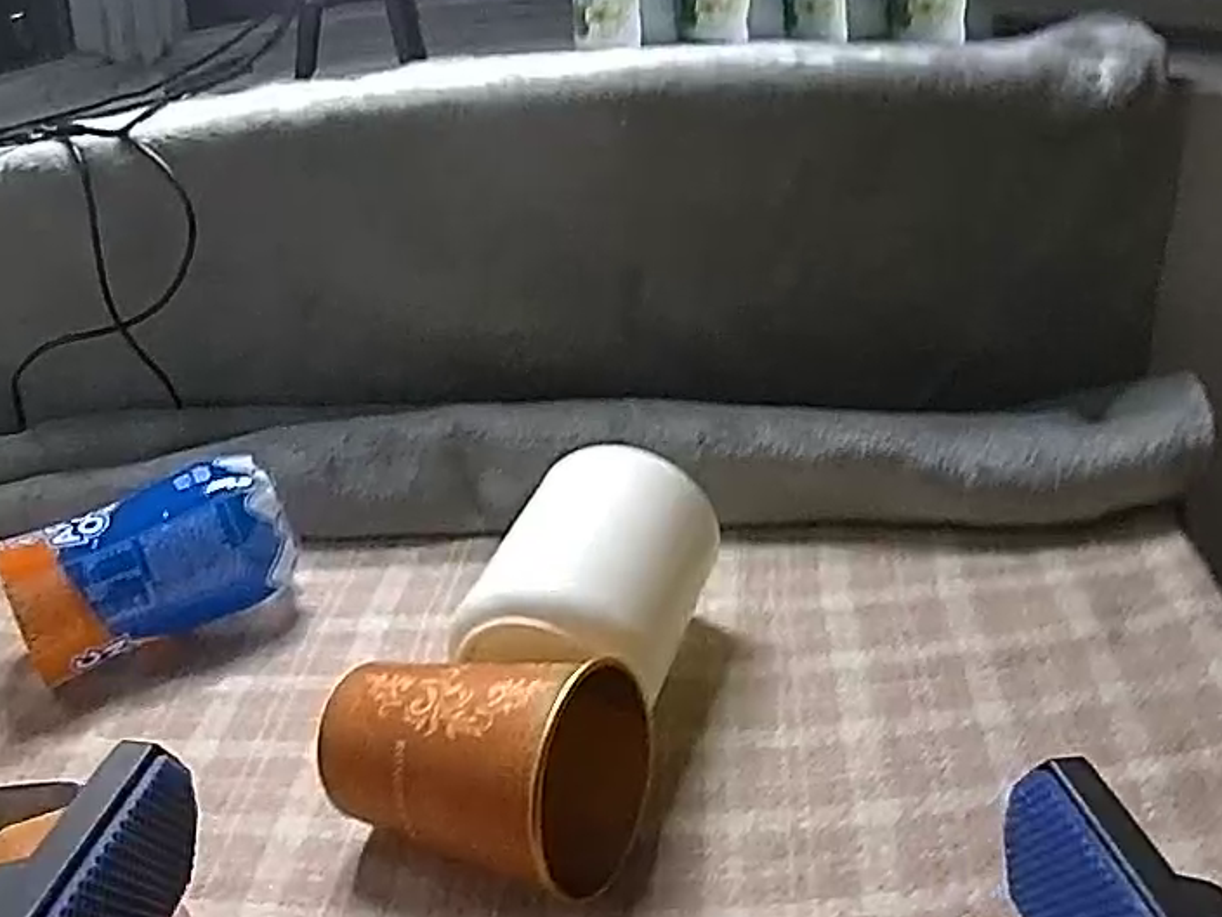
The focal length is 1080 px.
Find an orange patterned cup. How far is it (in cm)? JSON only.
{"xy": [512, 768], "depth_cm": 27.1}
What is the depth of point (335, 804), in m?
0.34
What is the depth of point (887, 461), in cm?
43.9
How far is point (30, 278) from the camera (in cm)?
49.5
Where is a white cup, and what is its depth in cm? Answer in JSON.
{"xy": [599, 565], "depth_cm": 34.2}
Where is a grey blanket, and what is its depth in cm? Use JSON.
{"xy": [445, 471], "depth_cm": 48.1}
